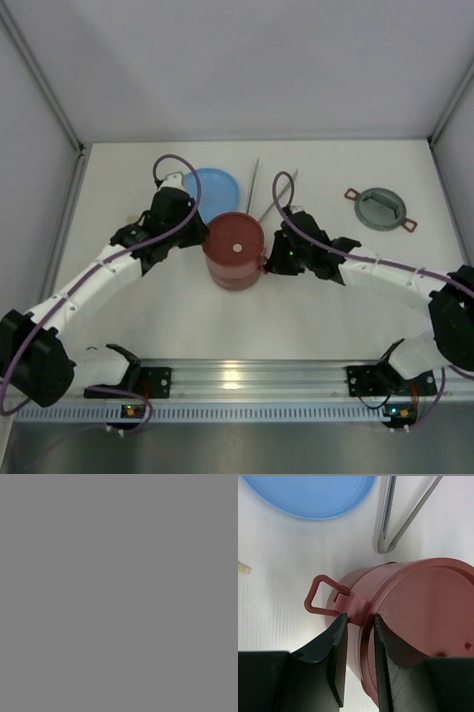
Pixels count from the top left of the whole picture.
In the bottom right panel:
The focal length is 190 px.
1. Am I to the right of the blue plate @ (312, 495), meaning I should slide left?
yes
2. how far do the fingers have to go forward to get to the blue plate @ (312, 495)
Estimated 199 mm.
